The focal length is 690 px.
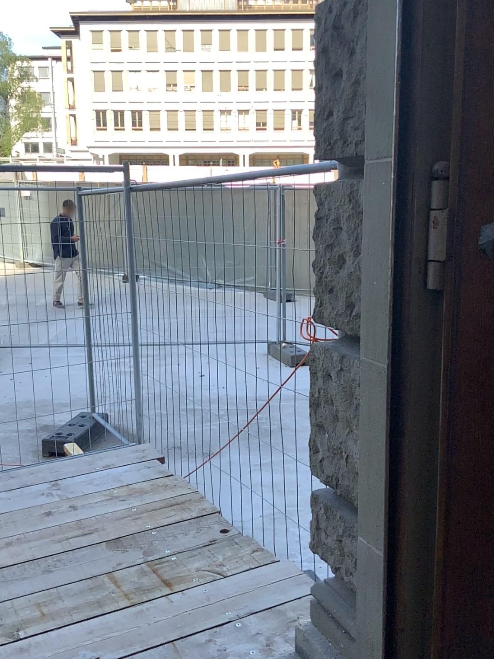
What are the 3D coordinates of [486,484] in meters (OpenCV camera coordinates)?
(0.43, 0.28, 1.23)

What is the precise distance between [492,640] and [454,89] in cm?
100

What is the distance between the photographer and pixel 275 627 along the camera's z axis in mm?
2572

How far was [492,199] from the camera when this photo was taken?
1.15 m

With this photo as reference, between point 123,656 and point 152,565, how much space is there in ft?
1.97

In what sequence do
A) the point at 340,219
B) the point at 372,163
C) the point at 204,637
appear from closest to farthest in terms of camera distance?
the point at 372,163, the point at 340,219, the point at 204,637

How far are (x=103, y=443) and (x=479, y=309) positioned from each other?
3782 millimetres

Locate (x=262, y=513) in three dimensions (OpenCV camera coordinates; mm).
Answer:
(95, 1101, 4142)

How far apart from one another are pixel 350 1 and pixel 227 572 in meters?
2.26

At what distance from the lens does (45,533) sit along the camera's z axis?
10.8 ft

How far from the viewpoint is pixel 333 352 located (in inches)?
82.3

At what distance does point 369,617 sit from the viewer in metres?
1.90

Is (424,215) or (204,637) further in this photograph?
(204,637)

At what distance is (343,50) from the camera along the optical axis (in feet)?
6.10

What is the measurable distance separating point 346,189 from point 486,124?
783 millimetres

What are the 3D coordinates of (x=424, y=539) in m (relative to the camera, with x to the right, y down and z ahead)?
(0.35, 0.42, 1.38)

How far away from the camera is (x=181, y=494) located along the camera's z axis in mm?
3668

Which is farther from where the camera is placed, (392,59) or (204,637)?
(204,637)

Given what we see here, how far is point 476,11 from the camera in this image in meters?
1.13

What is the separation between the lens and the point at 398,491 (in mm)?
1379

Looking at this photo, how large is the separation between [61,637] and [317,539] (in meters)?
1.04

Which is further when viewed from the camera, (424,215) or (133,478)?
(133,478)

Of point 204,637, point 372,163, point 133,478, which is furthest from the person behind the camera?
point 133,478
